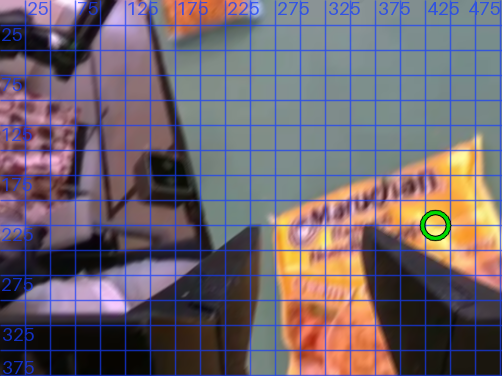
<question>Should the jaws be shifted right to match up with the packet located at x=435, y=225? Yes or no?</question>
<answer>yes</answer>
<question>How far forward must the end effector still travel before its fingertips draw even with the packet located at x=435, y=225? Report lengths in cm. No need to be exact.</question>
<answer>7</answer>
